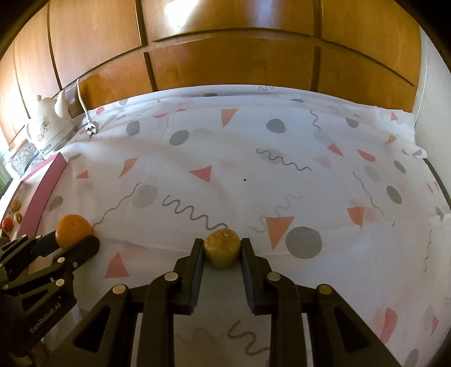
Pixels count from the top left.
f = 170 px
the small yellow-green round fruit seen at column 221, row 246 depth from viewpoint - 10.6 cm
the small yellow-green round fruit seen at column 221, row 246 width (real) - 2.3 cm
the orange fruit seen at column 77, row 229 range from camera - 11.3 cm
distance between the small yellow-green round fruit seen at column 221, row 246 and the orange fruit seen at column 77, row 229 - 12.8 cm
